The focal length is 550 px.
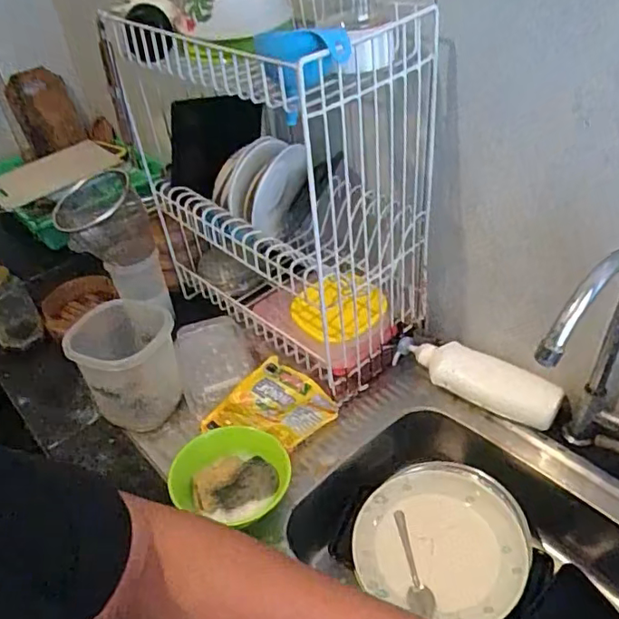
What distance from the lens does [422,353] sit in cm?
87.7

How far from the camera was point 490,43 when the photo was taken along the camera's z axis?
64.5cm

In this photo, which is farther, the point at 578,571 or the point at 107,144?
the point at 107,144

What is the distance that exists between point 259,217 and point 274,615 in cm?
66.0

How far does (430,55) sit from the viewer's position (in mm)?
660

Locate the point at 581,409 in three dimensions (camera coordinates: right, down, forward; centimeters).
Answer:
(36.2, 13.4, 73.4)

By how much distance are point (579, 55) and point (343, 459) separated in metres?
0.568

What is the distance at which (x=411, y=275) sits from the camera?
875mm

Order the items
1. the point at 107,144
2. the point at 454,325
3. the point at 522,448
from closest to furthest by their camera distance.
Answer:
the point at 522,448, the point at 454,325, the point at 107,144

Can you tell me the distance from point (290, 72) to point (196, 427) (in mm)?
520

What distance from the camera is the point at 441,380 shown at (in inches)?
32.49

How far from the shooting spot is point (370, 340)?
0.845 meters

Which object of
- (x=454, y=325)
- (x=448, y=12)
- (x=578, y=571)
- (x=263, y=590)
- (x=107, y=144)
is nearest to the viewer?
(x=263, y=590)

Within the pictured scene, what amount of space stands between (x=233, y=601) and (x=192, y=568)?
0.114 ft

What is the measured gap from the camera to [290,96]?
23.72 inches

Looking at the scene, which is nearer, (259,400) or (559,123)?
(559,123)

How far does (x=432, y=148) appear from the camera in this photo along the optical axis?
727mm

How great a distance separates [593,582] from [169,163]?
0.985 metres

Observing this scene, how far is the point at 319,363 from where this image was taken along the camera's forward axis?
2.839 feet

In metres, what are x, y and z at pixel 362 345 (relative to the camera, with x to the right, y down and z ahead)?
(0.081, 0.056, 0.840)

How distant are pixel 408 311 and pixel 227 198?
0.356 m

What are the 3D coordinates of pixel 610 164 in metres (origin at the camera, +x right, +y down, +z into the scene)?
(0.329, -0.158, 0.616)

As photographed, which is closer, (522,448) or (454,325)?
(522,448)
